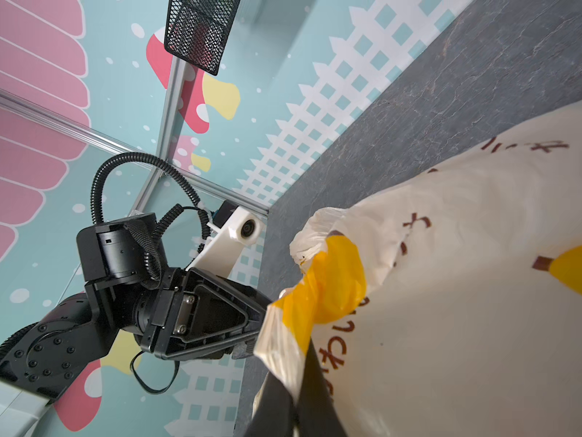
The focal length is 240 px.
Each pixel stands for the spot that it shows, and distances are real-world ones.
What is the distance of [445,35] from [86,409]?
1.036 m

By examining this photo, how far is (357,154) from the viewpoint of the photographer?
55.2 cm

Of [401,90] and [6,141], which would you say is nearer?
[401,90]

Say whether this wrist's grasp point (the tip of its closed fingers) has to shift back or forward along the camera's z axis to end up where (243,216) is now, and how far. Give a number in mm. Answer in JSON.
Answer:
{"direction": "forward", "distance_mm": 164}

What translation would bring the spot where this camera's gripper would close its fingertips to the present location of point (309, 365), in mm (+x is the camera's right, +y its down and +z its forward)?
(4, -6, -21)

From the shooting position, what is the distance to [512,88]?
29.5 cm

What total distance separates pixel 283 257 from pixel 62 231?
588 mm

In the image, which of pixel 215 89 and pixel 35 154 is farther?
pixel 35 154

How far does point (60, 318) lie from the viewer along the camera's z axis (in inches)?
9.50

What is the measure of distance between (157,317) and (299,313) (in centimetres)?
17.3

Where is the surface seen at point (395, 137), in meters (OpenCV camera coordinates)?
(0.200, -0.145, 0.456)

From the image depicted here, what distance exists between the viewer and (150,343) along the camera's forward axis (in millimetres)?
200

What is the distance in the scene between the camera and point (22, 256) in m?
0.606

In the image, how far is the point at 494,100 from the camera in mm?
310

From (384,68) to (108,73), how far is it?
68.1 centimetres

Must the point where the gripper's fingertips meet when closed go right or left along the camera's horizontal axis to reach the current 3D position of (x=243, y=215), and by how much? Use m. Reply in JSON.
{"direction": "left", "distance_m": 0.051}

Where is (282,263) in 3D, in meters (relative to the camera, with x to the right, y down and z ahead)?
(-0.025, 0.119, 0.704)

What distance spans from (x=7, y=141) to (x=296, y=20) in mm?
819

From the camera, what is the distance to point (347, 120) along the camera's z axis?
65.3 centimetres

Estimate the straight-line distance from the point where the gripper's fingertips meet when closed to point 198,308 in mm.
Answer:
134

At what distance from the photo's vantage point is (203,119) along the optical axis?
0.707m

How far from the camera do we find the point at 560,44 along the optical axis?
26.4 centimetres

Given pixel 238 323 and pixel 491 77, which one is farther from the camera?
pixel 491 77

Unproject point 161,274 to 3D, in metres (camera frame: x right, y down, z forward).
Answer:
(-0.138, 0.055, 0.268)

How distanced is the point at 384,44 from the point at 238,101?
374mm

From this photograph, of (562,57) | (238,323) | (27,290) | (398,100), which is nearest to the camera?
(238,323)

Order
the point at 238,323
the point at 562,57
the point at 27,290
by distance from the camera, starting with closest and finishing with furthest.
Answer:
the point at 238,323 < the point at 562,57 < the point at 27,290
